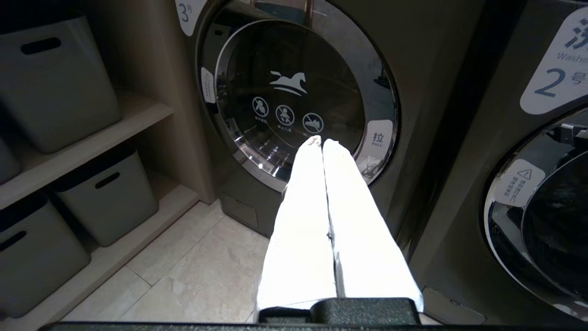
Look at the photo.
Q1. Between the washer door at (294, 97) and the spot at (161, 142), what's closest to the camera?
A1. Pretty sure it's the washer door at (294, 97).

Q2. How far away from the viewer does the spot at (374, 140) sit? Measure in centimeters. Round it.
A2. Estimated at 66 cm.

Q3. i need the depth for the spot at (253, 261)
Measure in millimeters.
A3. Maybe 1077 mm.

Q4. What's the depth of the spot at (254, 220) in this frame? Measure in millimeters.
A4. Approximately 1120 mm.

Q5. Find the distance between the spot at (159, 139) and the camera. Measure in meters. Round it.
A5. It's 1.18 m away.

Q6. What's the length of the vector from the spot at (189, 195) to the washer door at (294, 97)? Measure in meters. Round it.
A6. They're about 0.77 m apart.

